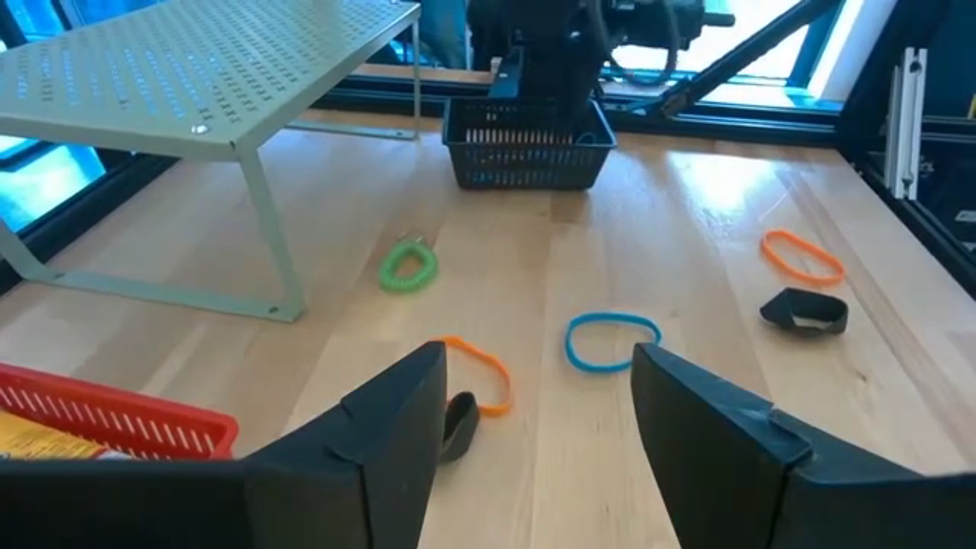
On a round trip from its current spot to the green coil and back, does the gripper's outbound leg head left in the camera view?
Yes

Would you disagree or agree that, from the camera's view, the green coil is not on the gripper's right?
Agree

Splitting the image down the middle, would the right piece hold more or less of the red basket at pixel (150,427) than the left piece?
Less

